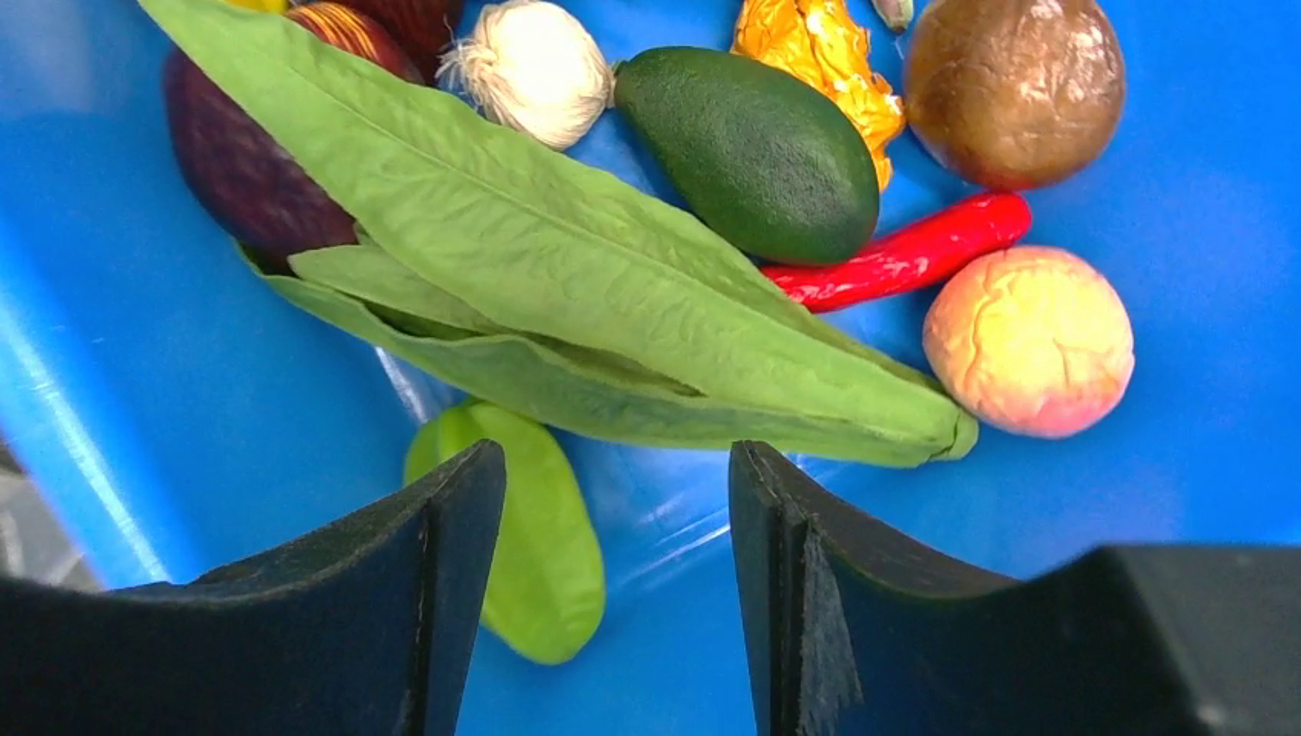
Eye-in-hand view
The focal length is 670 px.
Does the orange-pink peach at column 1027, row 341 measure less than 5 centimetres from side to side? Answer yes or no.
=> no
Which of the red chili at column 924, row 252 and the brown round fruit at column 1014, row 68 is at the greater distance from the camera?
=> The red chili, it's more distant.
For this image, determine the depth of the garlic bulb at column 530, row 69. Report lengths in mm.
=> Close to 206 millimetres.
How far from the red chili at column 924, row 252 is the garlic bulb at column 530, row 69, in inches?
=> 5.9 inches
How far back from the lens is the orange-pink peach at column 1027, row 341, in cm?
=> Close to 21.5 centimetres.
